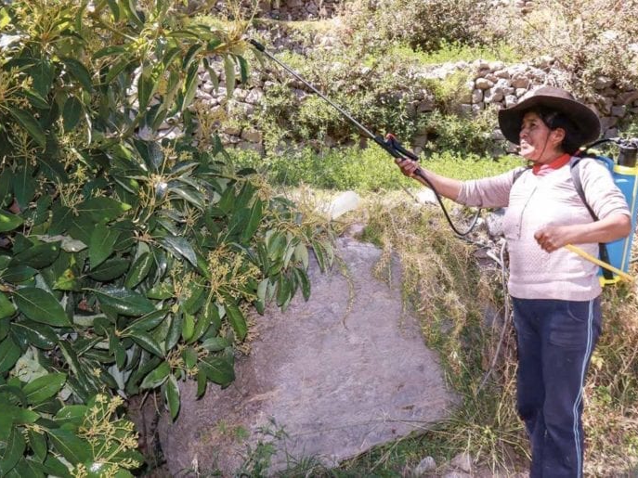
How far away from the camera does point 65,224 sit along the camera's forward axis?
2.09 meters

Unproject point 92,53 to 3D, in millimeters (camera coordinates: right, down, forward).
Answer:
(-909, -746, 2432)

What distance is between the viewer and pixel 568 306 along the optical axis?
2519mm

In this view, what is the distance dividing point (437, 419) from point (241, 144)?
4.66m

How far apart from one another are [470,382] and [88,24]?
2.61 meters

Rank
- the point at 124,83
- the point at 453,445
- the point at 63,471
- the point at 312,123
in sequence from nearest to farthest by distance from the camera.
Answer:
the point at 63,471 → the point at 124,83 → the point at 453,445 → the point at 312,123

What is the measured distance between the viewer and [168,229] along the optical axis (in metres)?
2.28

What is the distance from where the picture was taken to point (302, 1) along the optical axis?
1226 cm

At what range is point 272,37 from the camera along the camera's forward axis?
30.8 feet

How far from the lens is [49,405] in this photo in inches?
75.7

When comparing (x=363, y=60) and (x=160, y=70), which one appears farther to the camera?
(x=363, y=60)

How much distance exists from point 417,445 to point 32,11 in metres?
2.67

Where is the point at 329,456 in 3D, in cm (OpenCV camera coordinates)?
(5, 113, 311)

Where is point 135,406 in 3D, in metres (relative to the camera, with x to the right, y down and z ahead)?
(-0.98, 0.89, 3.23)

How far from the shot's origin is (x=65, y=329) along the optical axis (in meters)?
2.26

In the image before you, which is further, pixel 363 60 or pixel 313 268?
pixel 363 60

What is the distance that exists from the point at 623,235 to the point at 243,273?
1528mm

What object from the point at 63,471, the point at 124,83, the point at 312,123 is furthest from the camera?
the point at 312,123

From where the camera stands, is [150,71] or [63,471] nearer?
[63,471]

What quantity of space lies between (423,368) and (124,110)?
2019 millimetres

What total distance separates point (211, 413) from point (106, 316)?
1157 millimetres

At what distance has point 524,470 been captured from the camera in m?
3.15

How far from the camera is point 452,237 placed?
3.62 metres
